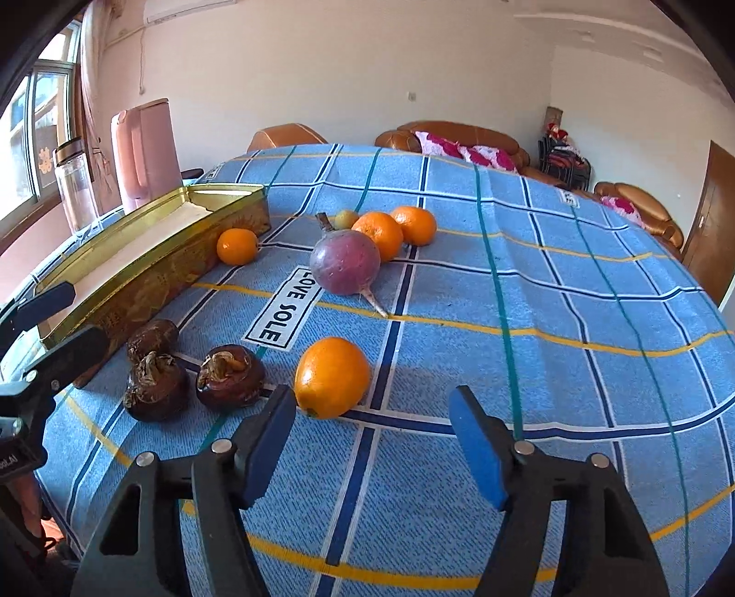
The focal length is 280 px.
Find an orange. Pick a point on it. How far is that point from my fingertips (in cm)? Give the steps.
Where the fingertips would meet: at (373, 393), depth ≈ 12.9 cm
Orange: at (333, 372), depth ≈ 12.2 cm
Forward = object depth - fingertip depth = 12.2 - 12.9 = -0.7 cm
Right of the fingertips ≈ -1.8 cm
Down from the fingertips ≈ -1.2 cm
Total distance = sqrt(forward^2 + right^2 + down^2) = sqrt((-0.7)^2 + (-1.8)^2 + (-1.2)^2) = 2.3 cm
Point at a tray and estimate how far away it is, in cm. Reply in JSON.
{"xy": [138, 291], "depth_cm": 16.7}
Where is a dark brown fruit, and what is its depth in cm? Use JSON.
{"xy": [230, 376], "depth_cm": 12.6}
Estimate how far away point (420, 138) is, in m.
2.111
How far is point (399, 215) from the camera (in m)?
0.253
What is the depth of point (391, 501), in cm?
10.2
